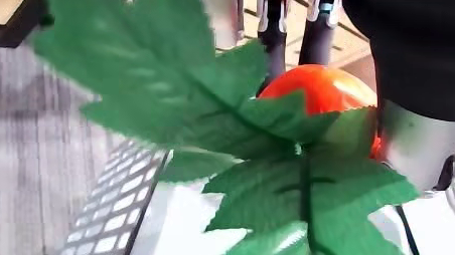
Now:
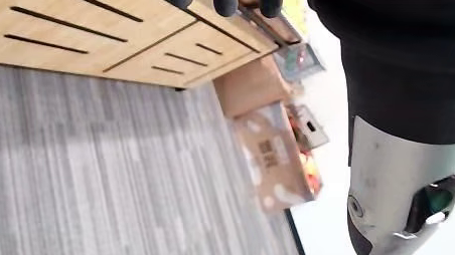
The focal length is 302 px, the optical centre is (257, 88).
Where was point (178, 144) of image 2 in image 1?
hidden
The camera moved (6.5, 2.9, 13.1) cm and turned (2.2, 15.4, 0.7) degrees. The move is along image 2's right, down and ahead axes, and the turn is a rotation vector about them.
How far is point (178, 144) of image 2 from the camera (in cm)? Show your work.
Match in image 1: hidden, so can't triangulate
Depth ≈ 105.0 cm
